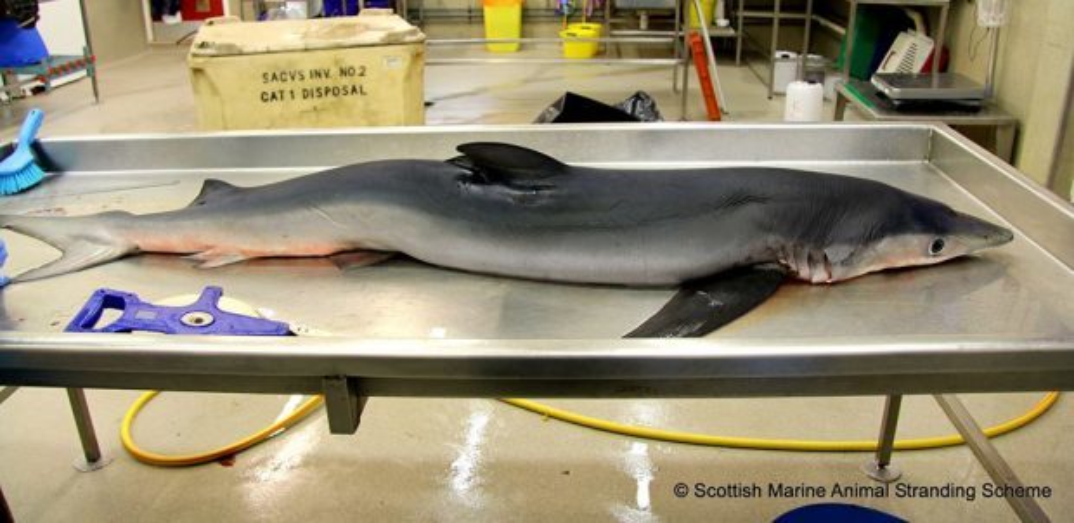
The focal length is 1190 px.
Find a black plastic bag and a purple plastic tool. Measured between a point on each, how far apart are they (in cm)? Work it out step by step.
Black plastic bag: at (581, 111), depth ≈ 378.4 cm
Purple plastic tool: at (170, 317), depth ≈ 215.8 cm
Offset across the image ≈ 98.9 cm
Depth offset = 378.4 − 215.8 = 162.6 cm
Straight-line distance = √(offset across the image² + depth offset²) = √(98.9² + 162.6²) = 190.3 cm
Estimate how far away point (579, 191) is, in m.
2.472
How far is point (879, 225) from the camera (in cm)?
237.0
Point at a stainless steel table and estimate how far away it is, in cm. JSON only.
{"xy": [951, 118], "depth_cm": 433.2}
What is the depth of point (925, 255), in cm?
236.2
